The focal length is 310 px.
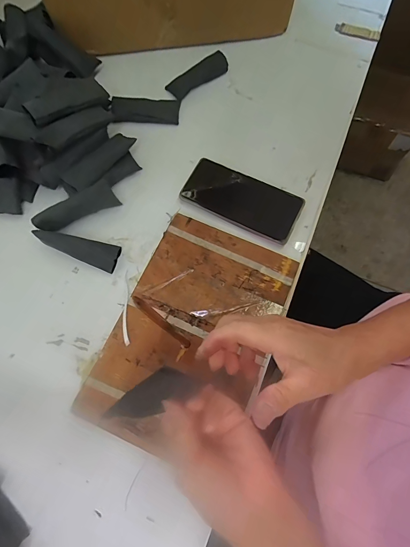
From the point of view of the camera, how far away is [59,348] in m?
0.37

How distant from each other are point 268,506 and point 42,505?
0.851 feet

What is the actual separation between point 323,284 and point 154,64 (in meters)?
0.47

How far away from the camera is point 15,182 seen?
1.380 ft

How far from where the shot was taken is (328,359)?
23.3cm

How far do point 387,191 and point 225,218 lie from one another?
1.18m

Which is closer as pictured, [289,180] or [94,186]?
[94,186]

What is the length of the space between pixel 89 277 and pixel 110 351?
0.10m

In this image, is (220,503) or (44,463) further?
(44,463)

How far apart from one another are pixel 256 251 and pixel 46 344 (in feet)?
0.94

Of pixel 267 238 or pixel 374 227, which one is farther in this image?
pixel 374 227

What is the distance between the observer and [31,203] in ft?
1.44

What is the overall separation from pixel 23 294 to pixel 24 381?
0.358 feet

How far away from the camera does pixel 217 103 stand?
0.50 m

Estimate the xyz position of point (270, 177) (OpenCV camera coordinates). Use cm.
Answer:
(9.4, -13.7, 43.8)

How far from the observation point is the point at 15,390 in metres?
0.36

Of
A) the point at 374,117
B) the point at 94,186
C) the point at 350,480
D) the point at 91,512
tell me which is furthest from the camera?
the point at 374,117

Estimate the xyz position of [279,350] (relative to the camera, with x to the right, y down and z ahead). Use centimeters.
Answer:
(5.7, 5.9, 23.4)

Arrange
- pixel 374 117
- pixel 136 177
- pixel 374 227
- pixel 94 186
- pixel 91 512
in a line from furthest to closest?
1. pixel 374 227
2. pixel 374 117
3. pixel 136 177
4. pixel 94 186
5. pixel 91 512

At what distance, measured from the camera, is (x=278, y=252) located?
418 millimetres

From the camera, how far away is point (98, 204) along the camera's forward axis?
415 mm

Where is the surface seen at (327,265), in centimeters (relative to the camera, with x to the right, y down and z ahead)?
(20.7, -1.3, 51.9)

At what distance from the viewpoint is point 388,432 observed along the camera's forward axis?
24.3 cm
